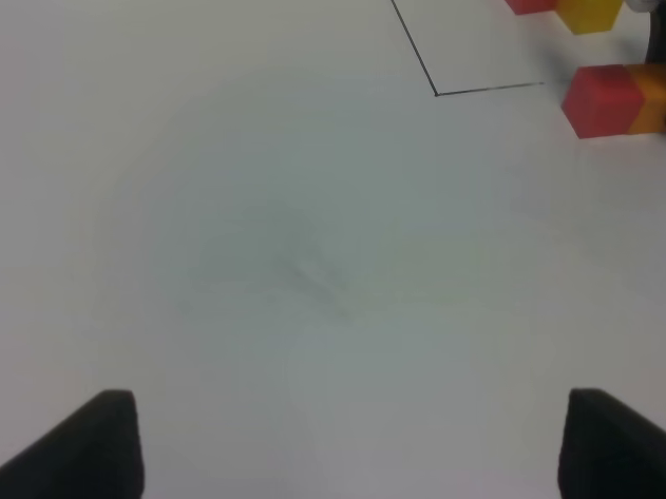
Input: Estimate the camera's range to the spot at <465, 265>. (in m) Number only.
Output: 0.346
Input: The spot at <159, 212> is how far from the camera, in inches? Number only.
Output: 13.9
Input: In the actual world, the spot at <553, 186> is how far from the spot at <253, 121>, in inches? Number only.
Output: 7.4
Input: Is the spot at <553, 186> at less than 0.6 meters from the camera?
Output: Yep
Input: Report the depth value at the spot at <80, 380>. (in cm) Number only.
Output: 29.1
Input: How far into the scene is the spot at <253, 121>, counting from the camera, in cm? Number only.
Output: 40.4
